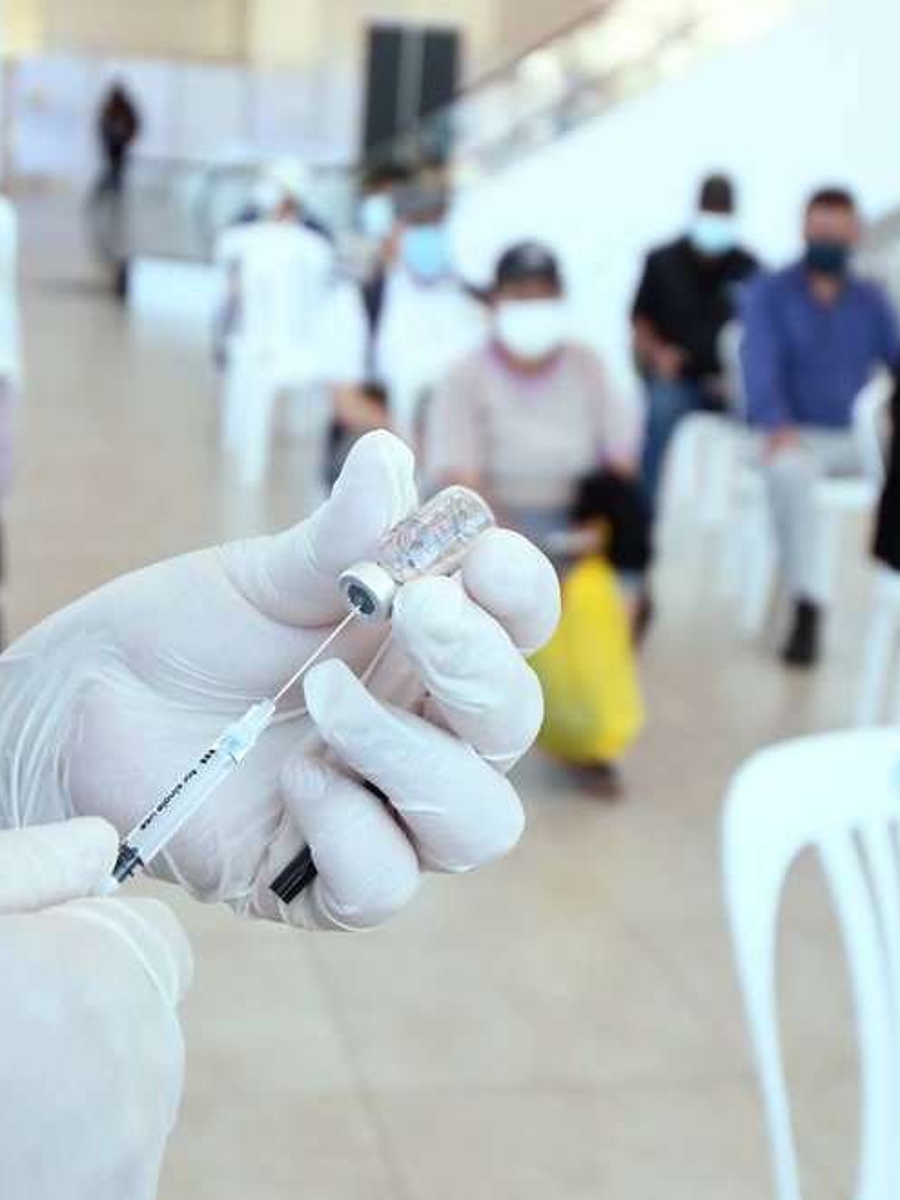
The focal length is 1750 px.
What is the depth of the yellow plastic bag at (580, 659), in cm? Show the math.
Endpoints: (583, 556), (600, 765)
True size ≈ 39.4 cm
Apparent size = sqrt((600 - 583)^2 + (765 - 556)^2) = 210 px
Depth = focal length * true size / apparent size = 1750 * 39.4 / 210 = 328.3 cm
